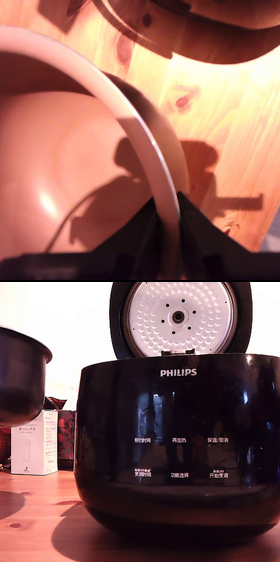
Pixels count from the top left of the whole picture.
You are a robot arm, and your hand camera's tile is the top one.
Check whether the distance from the camera to point [150, 270] is below 2.8 inches. (yes/no)

No

Check whether the distance from the camera to point [218, 270] is below 5 inches. (yes/no)

Yes

Check whether the distance from the camera to point [191, 242] is below 4.3 inches. (yes/no)

Yes

